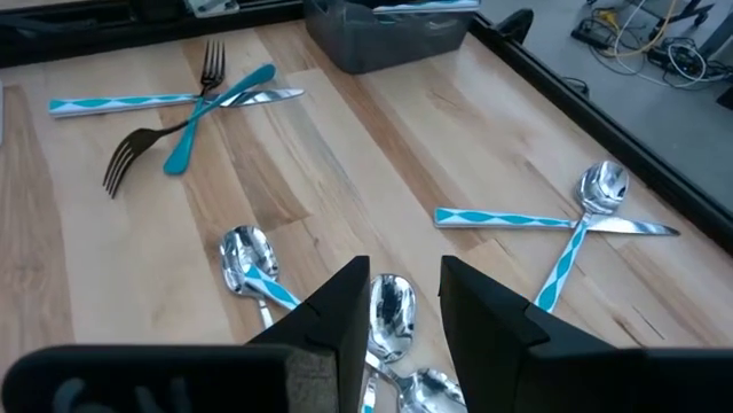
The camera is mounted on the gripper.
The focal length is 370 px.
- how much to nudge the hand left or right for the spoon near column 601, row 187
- right 19.6 cm
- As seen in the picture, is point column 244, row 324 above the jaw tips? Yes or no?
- no
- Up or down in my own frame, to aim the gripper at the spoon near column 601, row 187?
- down
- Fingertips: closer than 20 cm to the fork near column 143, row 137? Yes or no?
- no
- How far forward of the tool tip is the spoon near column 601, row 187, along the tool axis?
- approximately 22.3 cm
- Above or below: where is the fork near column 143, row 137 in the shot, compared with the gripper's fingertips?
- above
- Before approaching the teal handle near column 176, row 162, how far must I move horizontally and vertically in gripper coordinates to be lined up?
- left 18.0 cm; down 2.0 cm
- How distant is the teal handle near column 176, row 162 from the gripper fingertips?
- approximately 28.1 cm
